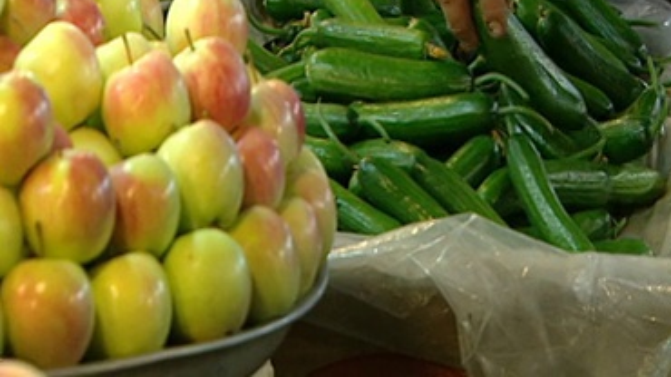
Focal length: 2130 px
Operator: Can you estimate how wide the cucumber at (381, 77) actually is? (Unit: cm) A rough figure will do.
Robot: To grasp the cucumber at (381, 77), the gripper must open about 4 cm.
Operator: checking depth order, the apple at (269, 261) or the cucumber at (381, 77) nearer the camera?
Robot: Of the apple at (269, 261) and the cucumber at (381, 77), the lower depth value goes to the apple.
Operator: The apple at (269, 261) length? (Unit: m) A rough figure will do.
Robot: At full length, the apple at (269, 261) measures close to 0.07 m.
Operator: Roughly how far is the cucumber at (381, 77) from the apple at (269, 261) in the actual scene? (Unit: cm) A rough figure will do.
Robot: The actual distance between the cucumber at (381, 77) and the apple at (269, 261) is close to 52 cm.
